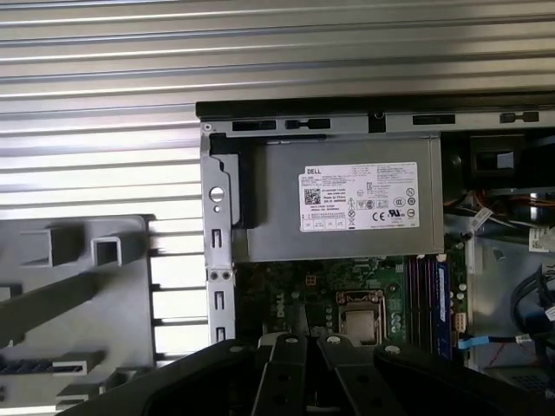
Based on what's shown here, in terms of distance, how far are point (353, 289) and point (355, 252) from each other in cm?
15.8

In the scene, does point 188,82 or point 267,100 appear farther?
point 188,82

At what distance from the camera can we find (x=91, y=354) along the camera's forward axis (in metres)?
0.371

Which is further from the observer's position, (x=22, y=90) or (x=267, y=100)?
(x=22, y=90)

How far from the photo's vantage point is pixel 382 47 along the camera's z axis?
36.8 cm

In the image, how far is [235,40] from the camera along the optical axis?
369 mm

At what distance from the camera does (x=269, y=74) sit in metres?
0.371

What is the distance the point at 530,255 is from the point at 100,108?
1.668 feet

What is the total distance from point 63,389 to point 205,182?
0.325 m

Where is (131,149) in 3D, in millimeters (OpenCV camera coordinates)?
(-161, -68, 376)

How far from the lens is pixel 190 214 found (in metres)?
0.378

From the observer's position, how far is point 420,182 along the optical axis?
22.4 cm

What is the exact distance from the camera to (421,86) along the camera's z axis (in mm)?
370

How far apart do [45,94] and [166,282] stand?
0.810 feet

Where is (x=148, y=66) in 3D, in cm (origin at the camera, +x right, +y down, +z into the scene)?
(-14.1, -15.9, 37.2)

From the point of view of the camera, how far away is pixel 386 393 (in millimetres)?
80

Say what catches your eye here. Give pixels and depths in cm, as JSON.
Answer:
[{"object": "ram stick", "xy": [442, 295], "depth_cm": 34.8}, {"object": "motherboard", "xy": [286, 290], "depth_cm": 36.8}]

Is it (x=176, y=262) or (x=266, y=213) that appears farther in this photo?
(x=176, y=262)
